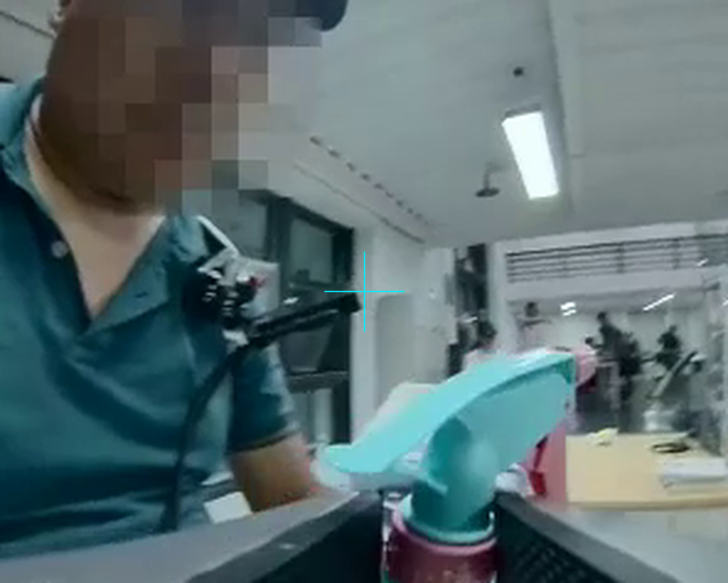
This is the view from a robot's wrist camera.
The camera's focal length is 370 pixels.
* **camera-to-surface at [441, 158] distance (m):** 2.96
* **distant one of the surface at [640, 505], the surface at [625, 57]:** surface at [625, 57]
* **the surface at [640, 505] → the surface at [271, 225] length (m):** 3.24
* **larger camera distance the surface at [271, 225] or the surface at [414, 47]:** surface at [271, 225]
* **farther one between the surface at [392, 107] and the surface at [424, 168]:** surface at [424, 168]
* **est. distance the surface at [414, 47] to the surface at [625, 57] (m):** 1.20
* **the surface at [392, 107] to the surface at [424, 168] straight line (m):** 0.91
